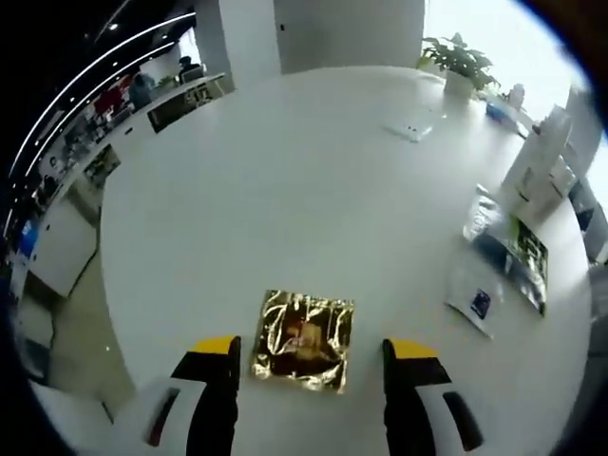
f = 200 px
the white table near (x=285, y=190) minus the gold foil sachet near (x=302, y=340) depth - 7.0 centimeters.
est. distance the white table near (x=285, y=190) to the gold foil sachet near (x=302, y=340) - 13.8 centimeters.
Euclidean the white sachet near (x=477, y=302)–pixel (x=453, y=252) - 5.0 centimeters.
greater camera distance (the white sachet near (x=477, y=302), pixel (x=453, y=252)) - Pixel (x=453, y=252).
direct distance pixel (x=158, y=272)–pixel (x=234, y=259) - 8.7 centimeters.
